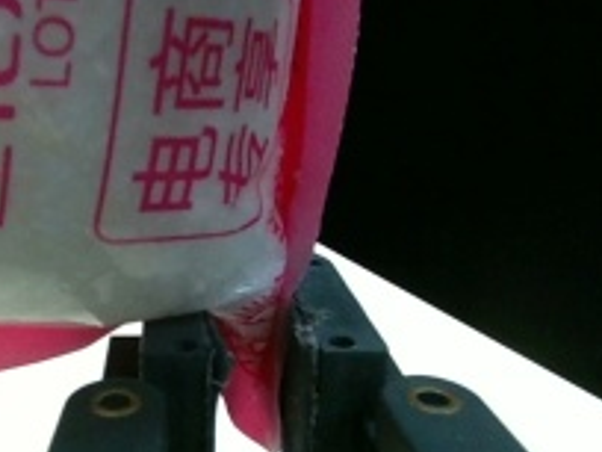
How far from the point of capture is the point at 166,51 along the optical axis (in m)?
0.066

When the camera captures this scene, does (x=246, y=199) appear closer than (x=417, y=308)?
Yes

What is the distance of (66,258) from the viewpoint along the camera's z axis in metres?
0.073

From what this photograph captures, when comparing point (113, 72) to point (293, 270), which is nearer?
point (113, 72)

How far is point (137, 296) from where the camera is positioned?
0.080 meters

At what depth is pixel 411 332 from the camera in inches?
12.47

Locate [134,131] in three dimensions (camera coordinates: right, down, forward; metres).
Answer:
(-0.018, -0.010, 0.068)

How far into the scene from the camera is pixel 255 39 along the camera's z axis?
0.231ft

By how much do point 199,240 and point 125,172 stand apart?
1.4 centimetres

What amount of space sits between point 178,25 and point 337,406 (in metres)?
0.047

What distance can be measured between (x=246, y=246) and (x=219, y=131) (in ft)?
0.054

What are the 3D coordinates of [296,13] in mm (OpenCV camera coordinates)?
(-1, -24, 74)

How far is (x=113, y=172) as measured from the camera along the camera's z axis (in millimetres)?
69

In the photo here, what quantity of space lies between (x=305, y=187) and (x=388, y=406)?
0.097 feet

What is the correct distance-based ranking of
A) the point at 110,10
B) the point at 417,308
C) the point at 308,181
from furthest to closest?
the point at 417,308, the point at 308,181, the point at 110,10

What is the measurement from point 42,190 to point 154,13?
22mm

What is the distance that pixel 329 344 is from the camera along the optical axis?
0.078 metres

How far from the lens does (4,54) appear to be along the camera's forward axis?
59 mm

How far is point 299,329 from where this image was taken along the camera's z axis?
0.083 metres

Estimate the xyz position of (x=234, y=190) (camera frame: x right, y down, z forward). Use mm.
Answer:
(-8, -4, 78)

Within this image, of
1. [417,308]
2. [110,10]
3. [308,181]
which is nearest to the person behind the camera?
[110,10]

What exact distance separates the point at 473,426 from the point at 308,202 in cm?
3.4
